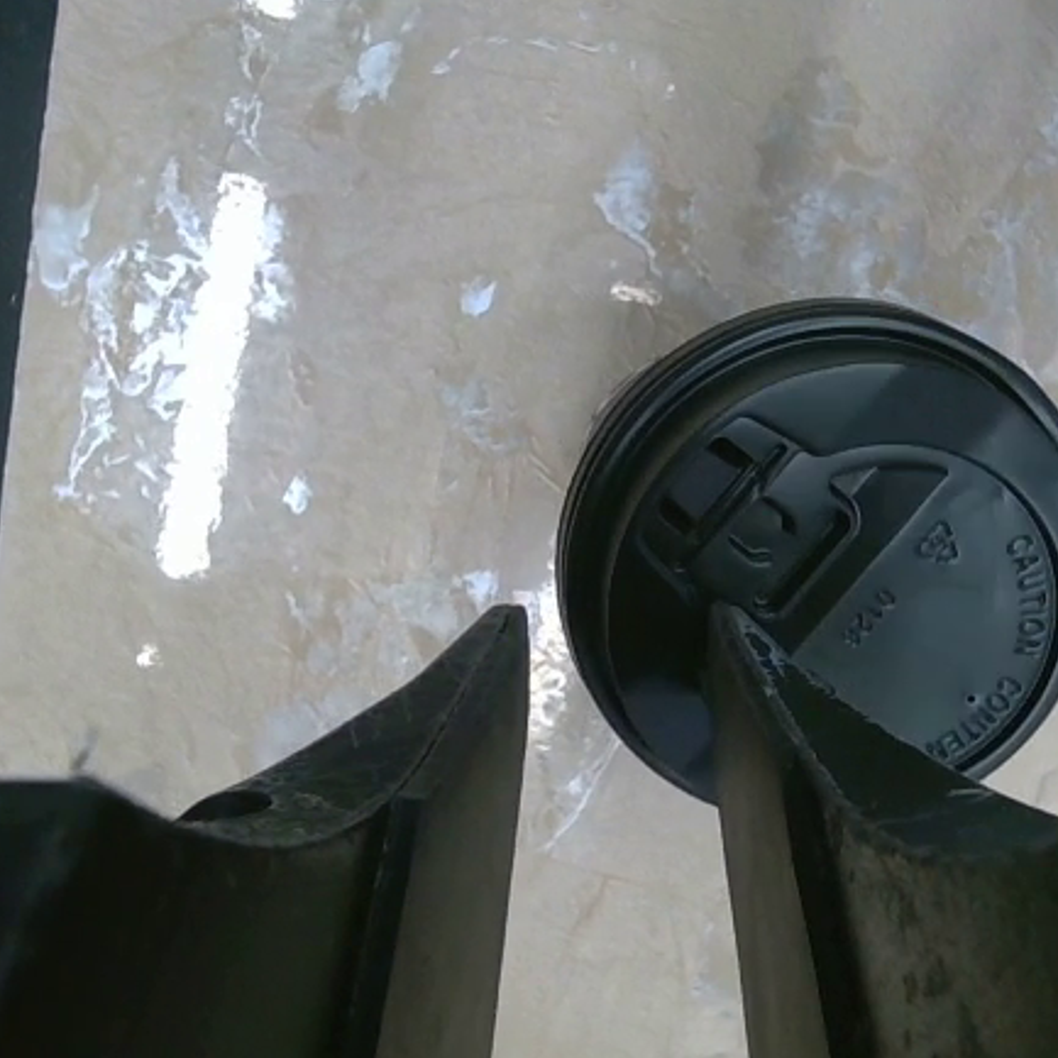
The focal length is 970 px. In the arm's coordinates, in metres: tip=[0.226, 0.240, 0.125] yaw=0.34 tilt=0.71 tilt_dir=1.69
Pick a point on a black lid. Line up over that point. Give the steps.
Black lid: at (836, 470)
Where the gripper would land: (616, 626)
Offset right in the picture ≈ 0.032 m
Offset up in the picture ≈ 0.025 m
Picture right, in the arm's axes = (cos(yaw), sin(yaw)) = (cos(0.34), sin(0.34)) = (0.943, 0.333)
Picture up, in the arm's axes = (-sin(yaw), cos(yaw)) = (-0.333, 0.943)
Move = offset right * picture right + offset up * picture up = 0.032 * (0.943, 0.333) + 0.025 * (-0.333, 0.943) = (0.022, 0.034) m
New position = tip + move = (0.226, 0.240) + (0.022, 0.034) = (0.248, 0.274) m
Distance to move = sqrt(0.022^2 + 0.034^2) = 0.040 m
Already lined up (within 0.02 m)? 0.040 >= 0.02, so no
